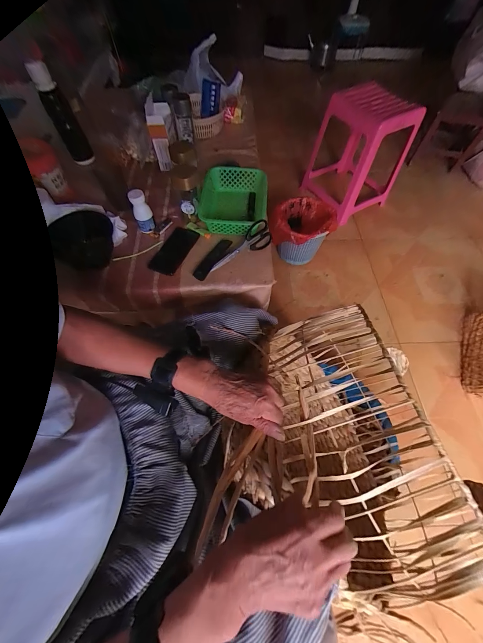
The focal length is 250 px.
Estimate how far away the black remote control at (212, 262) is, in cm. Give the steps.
Opposite edges: (230, 240), (195, 278)
Physical span across the line of sight ≈ 13.8 cm
Span in the image = √((230 - 195)² + (278 - 240)²) = 52 px
Depth = focal length × physical span / span in the image = 250 × 13.8 / 52 = 66.3 cm
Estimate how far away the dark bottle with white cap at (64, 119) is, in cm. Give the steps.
Opposite edges: (31, 60), (89, 164)
Physical span across the line of sight ≈ 36.7 cm
Span in the image = √((89 - 31)² + (164 - 60)²) = 119 px
Depth = focal length × physical span / span in the image = 250 × 36.7 / 119 = 77.1 cm
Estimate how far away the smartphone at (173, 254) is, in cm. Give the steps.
Opposite edges: (190, 229), (158, 272)
Physical span across the line of sight ≈ 14.8 cm
Span in the image = √((190 - 158)² + (272 - 229)²) = 54 px
Depth = focal length × physical span / span in the image = 250 × 14.8 / 54 = 68.5 cm
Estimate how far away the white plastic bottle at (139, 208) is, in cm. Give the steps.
Opposite edges: (134, 189), (149, 233)
Physical span across the line of sight ≈ 12.7 cm
Span in the image = √((149 - 134)² + (233 - 189)²) = 46 px
Depth = focal length × physical span / span in the image = 250 × 12.7 / 46 = 69.0 cm
